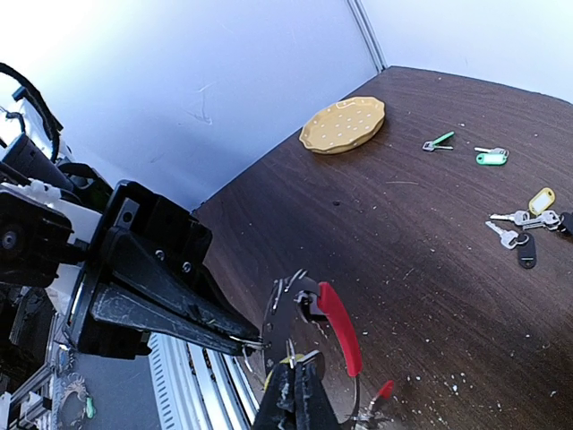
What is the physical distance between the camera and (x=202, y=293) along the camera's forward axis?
159 millimetres

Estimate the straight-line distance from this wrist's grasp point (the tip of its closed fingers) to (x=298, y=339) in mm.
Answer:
283

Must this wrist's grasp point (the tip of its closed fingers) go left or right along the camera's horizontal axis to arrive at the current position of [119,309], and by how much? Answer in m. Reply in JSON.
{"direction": "left", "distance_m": 0.081}

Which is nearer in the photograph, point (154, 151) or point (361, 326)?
point (361, 326)

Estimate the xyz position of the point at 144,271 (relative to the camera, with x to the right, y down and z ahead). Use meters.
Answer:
(-0.066, 0.027, 0.126)

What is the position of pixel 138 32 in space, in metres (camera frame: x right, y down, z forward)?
(-0.336, -0.397, 0.533)

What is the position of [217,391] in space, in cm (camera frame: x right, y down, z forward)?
(-9.8, 23.9, 35.0)

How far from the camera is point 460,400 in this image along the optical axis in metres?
0.219

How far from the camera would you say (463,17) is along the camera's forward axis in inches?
18.38

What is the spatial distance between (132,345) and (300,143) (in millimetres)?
594

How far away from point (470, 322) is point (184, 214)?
29.2 centimetres

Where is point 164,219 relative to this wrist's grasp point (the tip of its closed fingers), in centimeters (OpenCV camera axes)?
(-7.6, -5.0, 7.8)

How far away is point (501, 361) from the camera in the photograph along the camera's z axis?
222mm

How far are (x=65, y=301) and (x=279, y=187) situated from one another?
0.604 m

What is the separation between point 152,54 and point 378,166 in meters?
0.539

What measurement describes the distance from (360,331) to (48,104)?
0.751 meters

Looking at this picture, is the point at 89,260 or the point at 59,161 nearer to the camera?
the point at 89,260

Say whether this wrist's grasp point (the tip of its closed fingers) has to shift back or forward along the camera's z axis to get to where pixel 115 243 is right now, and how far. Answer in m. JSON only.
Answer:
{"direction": "forward", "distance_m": 0.040}

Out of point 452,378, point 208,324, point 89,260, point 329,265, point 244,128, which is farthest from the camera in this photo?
point 244,128

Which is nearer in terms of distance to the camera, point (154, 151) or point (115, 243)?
point (115, 243)

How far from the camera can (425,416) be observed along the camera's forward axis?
22.6cm

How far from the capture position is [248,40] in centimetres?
65.1

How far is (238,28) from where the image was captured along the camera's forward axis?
2.054 ft

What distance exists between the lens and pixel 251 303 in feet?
1.417

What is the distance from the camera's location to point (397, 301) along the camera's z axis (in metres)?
0.329

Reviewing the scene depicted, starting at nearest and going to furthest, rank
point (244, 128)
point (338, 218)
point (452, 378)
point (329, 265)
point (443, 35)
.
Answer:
point (452, 378)
point (329, 265)
point (338, 218)
point (443, 35)
point (244, 128)

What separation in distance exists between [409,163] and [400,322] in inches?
10.75
